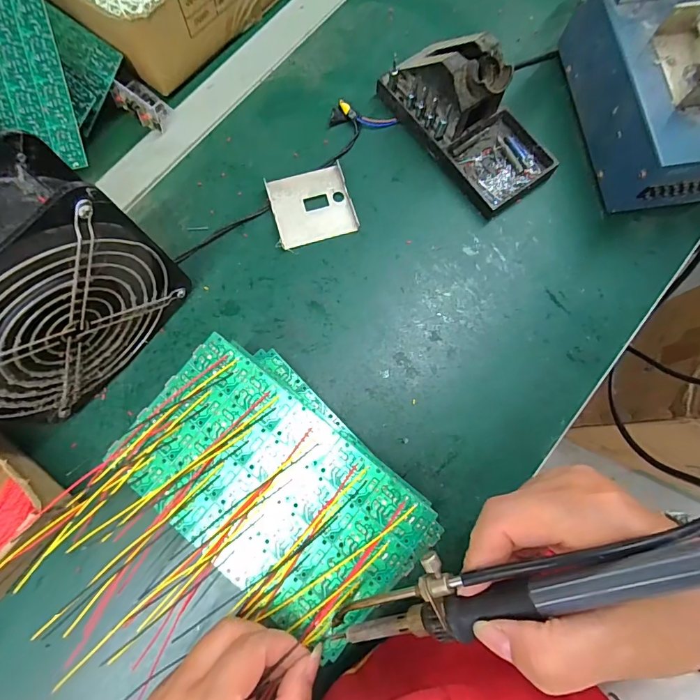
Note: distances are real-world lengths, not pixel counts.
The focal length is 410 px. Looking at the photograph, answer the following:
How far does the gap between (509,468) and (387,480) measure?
11.9 cm

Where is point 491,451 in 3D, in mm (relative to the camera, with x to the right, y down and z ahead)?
(110, 79, 322)

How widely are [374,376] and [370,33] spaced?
34.9 cm

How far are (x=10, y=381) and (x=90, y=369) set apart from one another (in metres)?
0.055

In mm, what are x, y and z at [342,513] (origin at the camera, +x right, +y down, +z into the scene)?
(-4, 98, 248)

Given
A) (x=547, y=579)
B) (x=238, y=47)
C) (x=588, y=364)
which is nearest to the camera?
(x=547, y=579)

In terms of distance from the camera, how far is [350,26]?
0.420m

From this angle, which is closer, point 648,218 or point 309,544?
point 309,544

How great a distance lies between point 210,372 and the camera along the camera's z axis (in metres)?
0.265

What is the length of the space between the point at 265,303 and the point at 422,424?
0.163 metres

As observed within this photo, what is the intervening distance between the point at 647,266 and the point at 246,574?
39.6cm

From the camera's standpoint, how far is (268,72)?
40.6cm

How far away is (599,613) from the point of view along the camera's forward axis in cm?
15.7

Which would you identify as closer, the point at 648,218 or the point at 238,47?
the point at 648,218

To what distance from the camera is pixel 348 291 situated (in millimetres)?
352

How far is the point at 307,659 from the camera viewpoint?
217 millimetres

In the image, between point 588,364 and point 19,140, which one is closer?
point 19,140

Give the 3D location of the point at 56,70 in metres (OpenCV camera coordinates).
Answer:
(-0.249, -0.237, 0.351)

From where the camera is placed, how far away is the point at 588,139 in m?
0.381

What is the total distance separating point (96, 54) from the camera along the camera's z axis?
1.244ft

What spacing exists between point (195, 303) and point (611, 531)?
31.9 cm

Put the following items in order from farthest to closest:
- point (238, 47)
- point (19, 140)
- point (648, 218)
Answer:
point (238, 47), point (648, 218), point (19, 140)

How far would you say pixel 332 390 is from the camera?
332mm
